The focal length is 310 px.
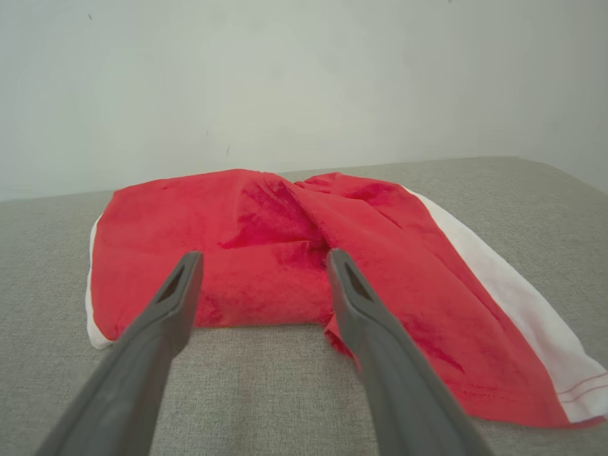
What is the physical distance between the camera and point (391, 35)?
0.543m

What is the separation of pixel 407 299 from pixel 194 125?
0.552 metres

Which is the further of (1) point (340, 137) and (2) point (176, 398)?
(1) point (340, 137)

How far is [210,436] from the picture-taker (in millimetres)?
154

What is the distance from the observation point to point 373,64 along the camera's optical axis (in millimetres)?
563

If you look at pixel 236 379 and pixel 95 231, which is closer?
pixel 236 379

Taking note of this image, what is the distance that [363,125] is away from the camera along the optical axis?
61.0cm

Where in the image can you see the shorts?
(262, 253)

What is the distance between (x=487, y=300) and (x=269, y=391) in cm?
14.5

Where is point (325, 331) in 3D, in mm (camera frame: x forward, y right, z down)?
(196, 14, 66)

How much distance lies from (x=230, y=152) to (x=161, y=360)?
1.954ft

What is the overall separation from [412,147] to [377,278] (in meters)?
0.506

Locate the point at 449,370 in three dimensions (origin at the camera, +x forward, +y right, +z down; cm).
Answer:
(17.5, 8.2, 8.0)

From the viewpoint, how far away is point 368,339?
77mm

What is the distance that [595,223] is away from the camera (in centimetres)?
30.7

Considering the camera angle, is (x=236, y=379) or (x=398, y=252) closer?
(x=236, y=379)

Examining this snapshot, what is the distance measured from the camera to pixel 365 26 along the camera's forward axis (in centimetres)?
53.5

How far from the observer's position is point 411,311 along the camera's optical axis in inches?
7.18
